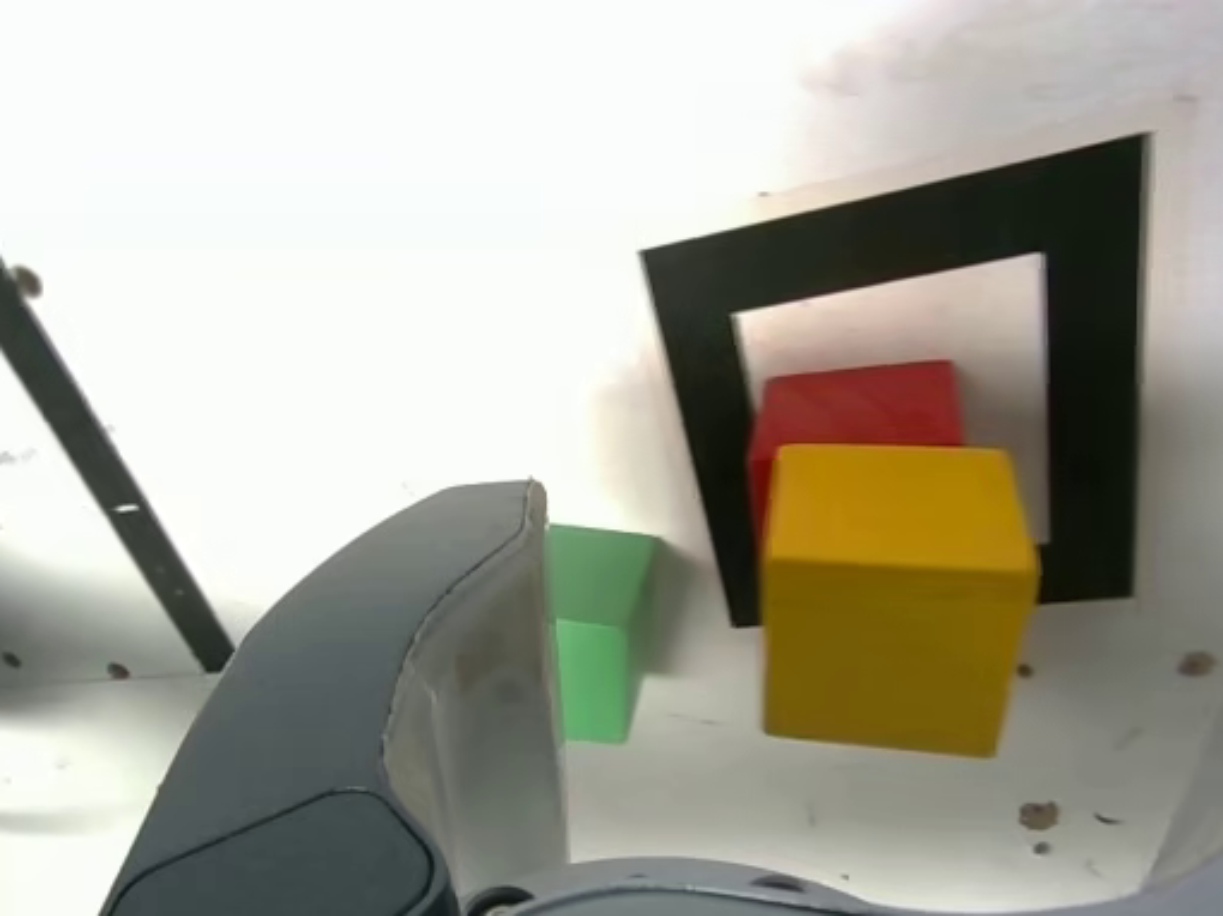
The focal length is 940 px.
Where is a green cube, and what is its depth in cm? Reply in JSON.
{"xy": [598, 569], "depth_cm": 23.8}
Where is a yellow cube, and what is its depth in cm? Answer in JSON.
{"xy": [902, 557], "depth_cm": 14.7}
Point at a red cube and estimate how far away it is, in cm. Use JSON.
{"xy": [895, 401], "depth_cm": 19.3}
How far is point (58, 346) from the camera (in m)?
0.265
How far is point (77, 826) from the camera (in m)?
0.424
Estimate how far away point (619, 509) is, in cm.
24.7
